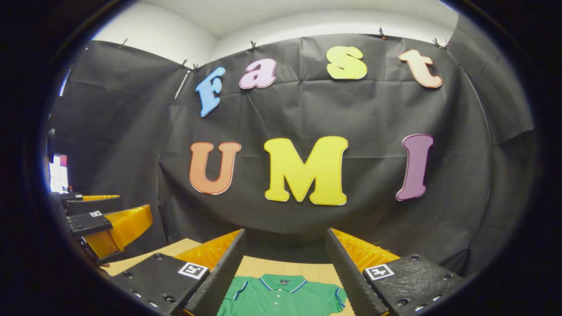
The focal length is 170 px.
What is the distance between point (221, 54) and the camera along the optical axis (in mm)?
1417

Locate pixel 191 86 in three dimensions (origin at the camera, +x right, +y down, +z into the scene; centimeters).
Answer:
(-64.8, -58.4, 96.2)

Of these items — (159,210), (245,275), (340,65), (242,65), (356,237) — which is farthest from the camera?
(242,65)

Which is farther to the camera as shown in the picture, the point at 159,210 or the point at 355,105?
the point at 159,210

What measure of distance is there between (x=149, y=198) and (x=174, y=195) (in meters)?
0.17

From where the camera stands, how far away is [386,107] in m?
0.58

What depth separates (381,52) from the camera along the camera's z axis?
0.60m

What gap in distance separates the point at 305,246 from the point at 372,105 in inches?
29.99

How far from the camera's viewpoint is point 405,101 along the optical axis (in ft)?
1.80

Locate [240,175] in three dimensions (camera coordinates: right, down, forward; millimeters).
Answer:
(-186, 91, 745)

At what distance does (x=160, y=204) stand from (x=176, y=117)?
2.060 feet

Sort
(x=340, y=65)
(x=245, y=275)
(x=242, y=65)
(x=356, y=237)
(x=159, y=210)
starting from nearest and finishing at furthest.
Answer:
(x=245, y=275) < (x=356, y=237) < (x=340, y=65) < (x=159, y=210) < (x=242, y=65)

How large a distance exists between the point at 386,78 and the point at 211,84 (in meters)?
1.02

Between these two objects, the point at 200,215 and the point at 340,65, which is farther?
the point at 200,215

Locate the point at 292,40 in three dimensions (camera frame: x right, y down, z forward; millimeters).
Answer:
(62, -834, 788)

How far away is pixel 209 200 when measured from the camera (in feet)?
2.48

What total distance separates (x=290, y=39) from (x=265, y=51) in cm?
18.8

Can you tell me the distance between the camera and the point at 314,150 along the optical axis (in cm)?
66.0

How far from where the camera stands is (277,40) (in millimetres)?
910

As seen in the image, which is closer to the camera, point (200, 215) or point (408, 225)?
point (408, 225)

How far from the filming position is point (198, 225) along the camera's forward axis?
0.78 m

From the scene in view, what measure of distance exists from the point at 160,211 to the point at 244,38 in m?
2.01

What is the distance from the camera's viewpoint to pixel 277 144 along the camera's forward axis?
0.72 meters
